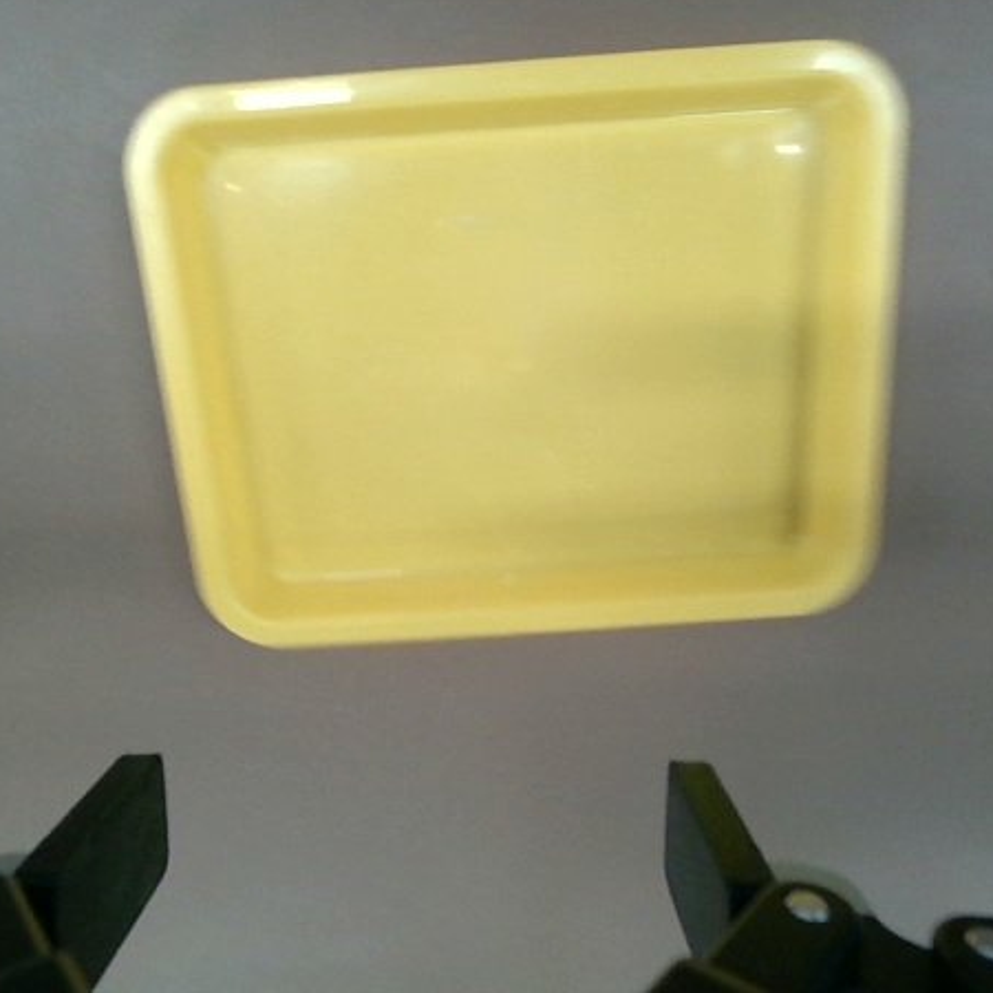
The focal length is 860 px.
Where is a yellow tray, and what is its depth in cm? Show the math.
Location: (521, 336)
Edge pixels: (162, 371), (891, 321)
Apparent span = sqrt((891 - 162)**2 + (371 - 321)**2) = 731 px
Real span ~ 33.8 cm
Depth = focal length * real span / apparent span = 860 * 33.8 / 731 = 39.8 cm
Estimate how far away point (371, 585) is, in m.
0.451
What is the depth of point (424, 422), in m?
0.432
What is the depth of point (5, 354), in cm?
42.3
